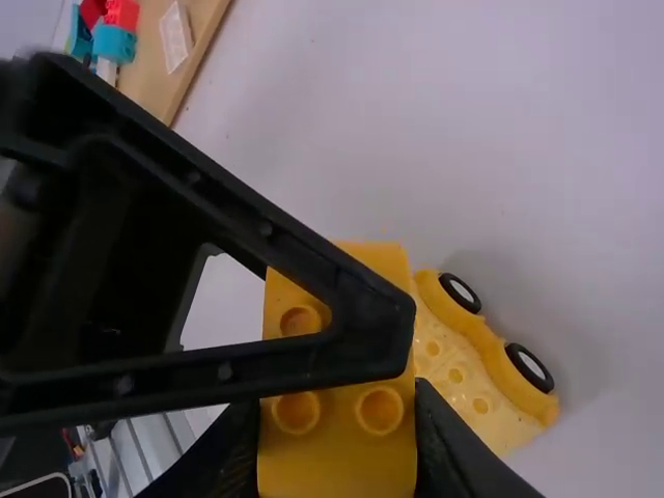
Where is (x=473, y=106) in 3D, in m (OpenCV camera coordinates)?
(0.078, -0.082, 0.225)

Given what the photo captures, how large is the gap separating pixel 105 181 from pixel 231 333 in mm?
277

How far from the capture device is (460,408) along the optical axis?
18.4 cm

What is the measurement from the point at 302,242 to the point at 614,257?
172 mm

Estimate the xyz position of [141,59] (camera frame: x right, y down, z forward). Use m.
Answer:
(-0.213, -0.216, 0.449)

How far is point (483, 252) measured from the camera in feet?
0.720

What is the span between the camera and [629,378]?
179 millimetres

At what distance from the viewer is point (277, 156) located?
12.43 inches

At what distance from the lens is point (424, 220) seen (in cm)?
24.0

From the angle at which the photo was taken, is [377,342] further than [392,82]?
No

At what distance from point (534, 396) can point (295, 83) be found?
25.9cm

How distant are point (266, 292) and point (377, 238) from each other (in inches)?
7.02

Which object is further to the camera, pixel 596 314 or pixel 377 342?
pixel 596 314

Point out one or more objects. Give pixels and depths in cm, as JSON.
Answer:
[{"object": "yellow block", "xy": [337, 447], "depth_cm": 8.0}]

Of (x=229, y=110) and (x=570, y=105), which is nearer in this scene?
(x=570, y=105)

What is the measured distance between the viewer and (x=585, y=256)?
19.1 centimetres

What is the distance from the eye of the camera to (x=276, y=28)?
1.051 ft

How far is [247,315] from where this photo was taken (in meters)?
0.332
